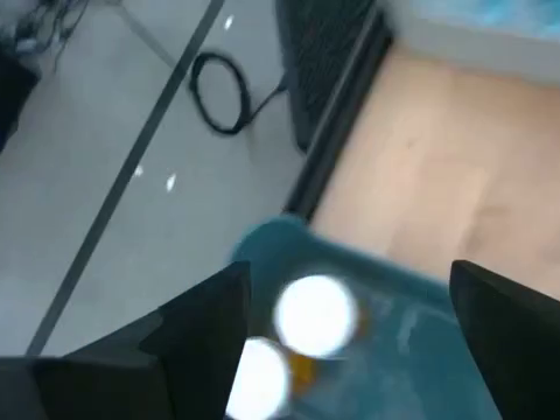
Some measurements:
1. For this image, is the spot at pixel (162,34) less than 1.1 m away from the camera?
No.
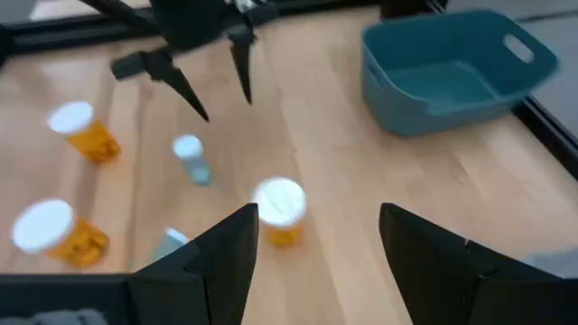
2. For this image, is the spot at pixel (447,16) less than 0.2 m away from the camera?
No.
